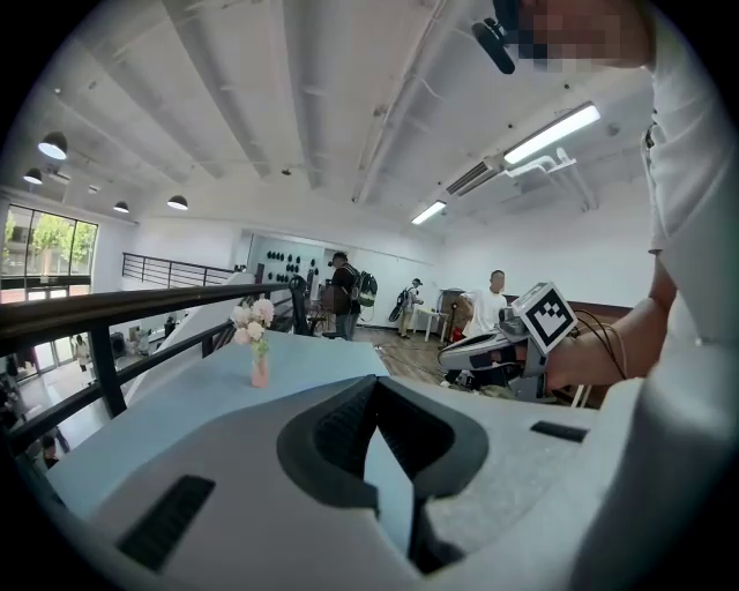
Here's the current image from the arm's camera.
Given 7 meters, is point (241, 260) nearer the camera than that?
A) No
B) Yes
B

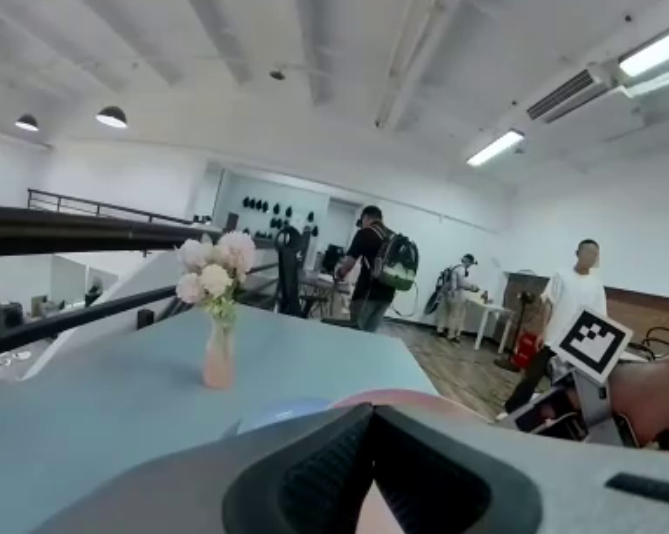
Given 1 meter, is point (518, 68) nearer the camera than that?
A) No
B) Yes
A

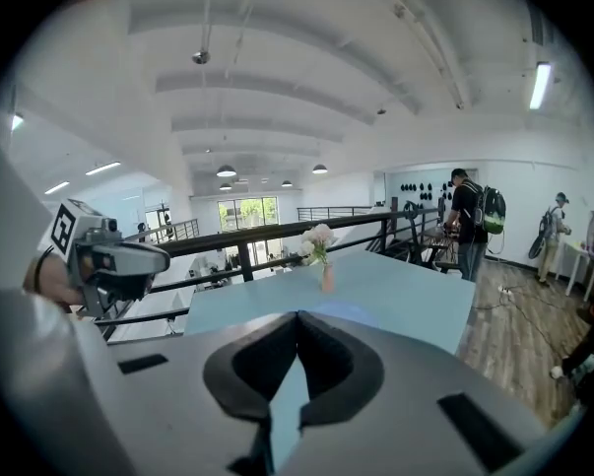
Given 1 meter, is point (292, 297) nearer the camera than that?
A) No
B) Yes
B

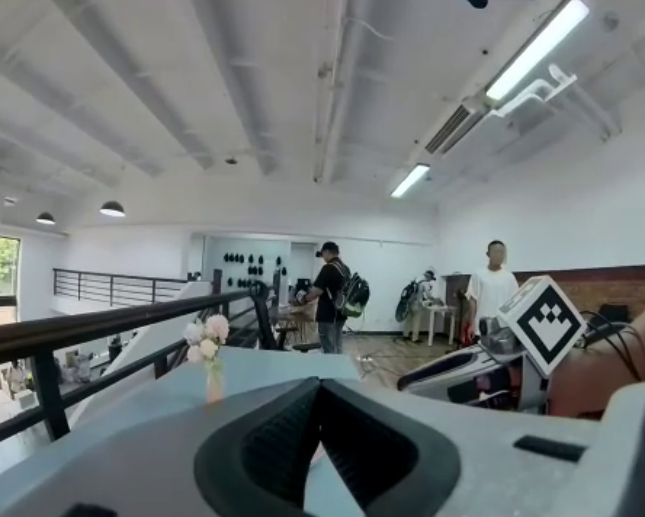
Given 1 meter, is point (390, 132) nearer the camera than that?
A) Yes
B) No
B

